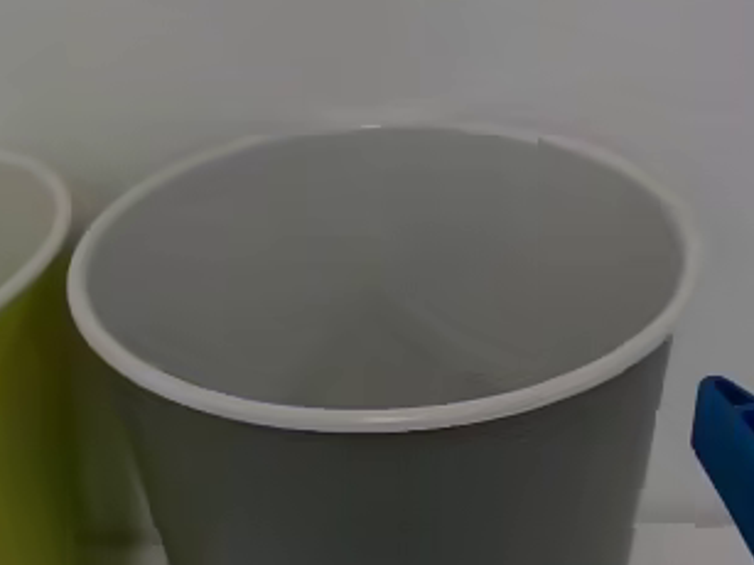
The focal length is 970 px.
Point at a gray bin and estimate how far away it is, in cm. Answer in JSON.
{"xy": [379, 455], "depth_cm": 24.2}
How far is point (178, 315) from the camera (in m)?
0.38
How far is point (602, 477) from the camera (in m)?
0.28
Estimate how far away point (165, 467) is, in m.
0.28
